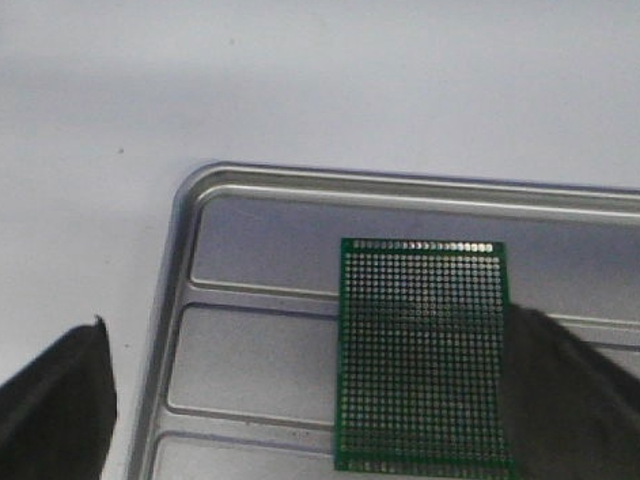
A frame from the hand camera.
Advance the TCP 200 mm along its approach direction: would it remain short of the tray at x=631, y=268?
no

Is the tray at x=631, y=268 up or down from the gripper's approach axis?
down

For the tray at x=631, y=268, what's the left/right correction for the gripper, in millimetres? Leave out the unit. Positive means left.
-118

